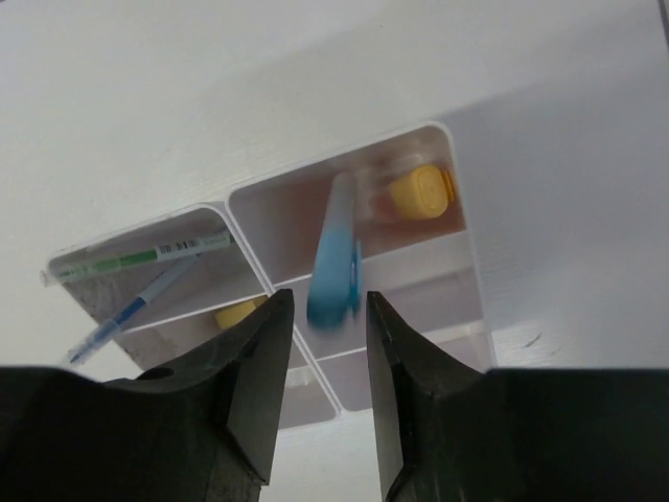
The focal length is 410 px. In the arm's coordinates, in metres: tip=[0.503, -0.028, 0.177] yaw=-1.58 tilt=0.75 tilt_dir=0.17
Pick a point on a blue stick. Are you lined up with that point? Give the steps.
Blue stick: at (335, 256)
Spot straight below the gripper: (327, 300)
Error right in the image ~ 0.001 m
Error up in the image ~ 0.015 m
Image right, in the arm's axes = (cos(yaw), sin(yaw)) = (cos(-1.58), sin(-1.58)) = (-0.009, -1.000)
Image up, in the arm's axes = (-sin(yaw), cos(yaw)) = (1.000, -0.009)
Move = error right * image right + error up * image up = 0.001 * (-0.009, -1.000) + 0.015 * (1.000, -0.009) = (0.015, -0.001) m
Goal = tip + move = (0.503, -0.028) + (0.015, -0.001) = (0.518, -0.029) m
Length of the move = sqrt(0.015**2 + (-0.001)**2) = 0.015 m
Lined up (within 0.02 m)? 0.015 < 0.02, so yes
